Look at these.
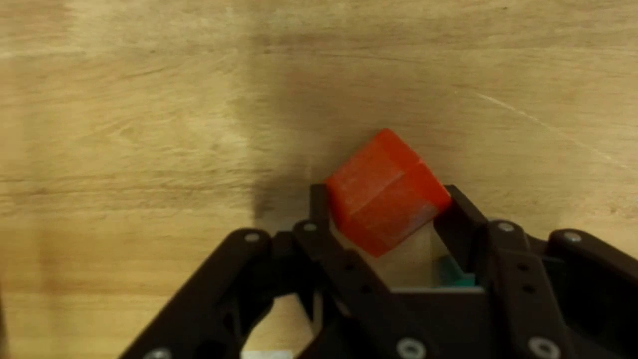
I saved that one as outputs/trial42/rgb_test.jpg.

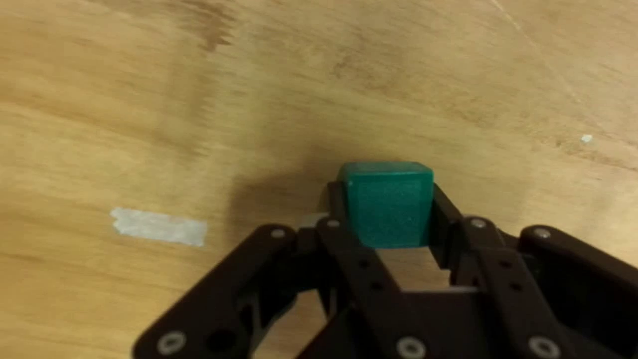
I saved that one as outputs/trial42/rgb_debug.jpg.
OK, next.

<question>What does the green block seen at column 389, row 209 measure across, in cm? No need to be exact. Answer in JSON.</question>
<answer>{"answer_cm": 3}</answer>
